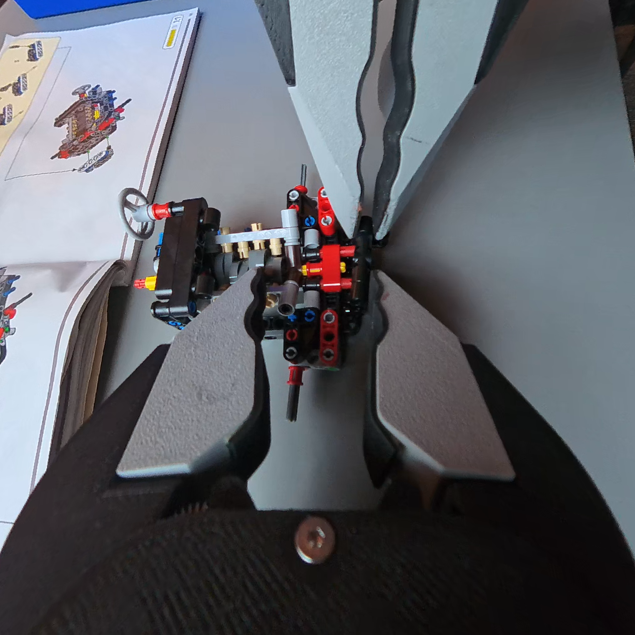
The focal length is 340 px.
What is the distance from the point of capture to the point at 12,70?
296 millimetres

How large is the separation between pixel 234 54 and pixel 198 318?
0.874ft

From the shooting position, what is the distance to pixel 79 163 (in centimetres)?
23.7

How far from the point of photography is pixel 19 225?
22.4cm

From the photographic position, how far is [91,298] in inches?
6.88

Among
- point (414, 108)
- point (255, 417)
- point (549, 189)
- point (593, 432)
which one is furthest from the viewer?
point (549, 189)

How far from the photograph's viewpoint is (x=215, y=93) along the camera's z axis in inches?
9.78

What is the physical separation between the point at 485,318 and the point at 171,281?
14.2 cm

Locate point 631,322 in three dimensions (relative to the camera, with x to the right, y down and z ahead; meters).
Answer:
(0.139, 0.002, 0.148)

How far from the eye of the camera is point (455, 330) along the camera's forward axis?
159mm

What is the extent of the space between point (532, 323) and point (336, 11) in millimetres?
144

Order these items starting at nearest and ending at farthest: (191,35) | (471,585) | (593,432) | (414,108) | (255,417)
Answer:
1. (471,585)
2. (255,417)
3. (414,108)
4. (593,432)
5. (191,35)

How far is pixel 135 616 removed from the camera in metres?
0.04

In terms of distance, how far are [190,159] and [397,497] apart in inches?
9.50

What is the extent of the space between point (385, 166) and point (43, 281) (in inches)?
7.49

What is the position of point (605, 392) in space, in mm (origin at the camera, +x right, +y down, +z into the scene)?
(120, 31, 140)

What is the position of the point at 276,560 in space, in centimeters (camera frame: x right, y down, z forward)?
(-0.6, 3.4, 4.9)

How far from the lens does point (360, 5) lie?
0.09 meters

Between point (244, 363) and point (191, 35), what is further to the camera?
point (191, 35)

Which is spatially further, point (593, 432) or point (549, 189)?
point (549, 189)

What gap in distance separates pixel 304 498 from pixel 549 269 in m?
0.16

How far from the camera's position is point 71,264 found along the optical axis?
200 mm

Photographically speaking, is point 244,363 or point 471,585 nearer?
point 471,585
